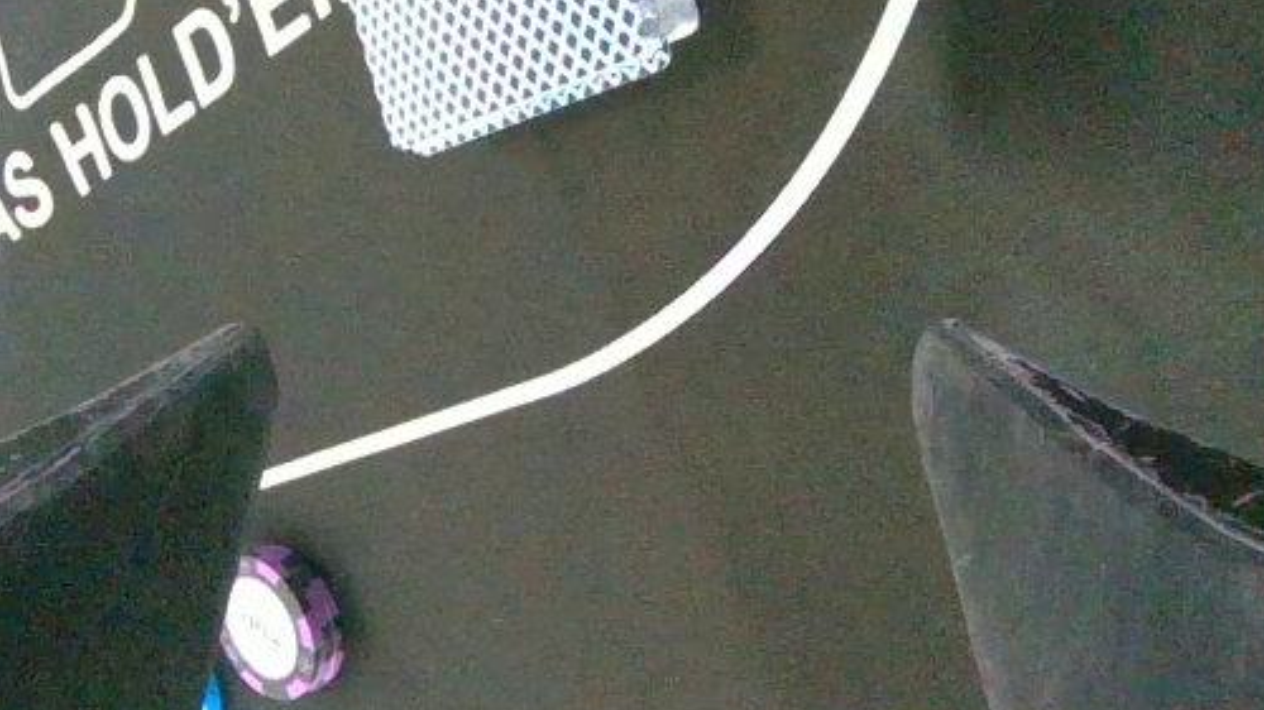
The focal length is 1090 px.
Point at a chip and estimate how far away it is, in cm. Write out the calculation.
Pixel: (281, 648)
Endpoints: (281, 547), (281, 698)
Size in the image = 698 − 547 = 151 px
Physical size ≈ 3.9 cm
Depth = focal length × physical size ÷ size in the image = 1090 × 3.9 ÷ 151 = 28.2 cm
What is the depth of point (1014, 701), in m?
0.113
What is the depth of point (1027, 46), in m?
0.164
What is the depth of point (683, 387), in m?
0.208
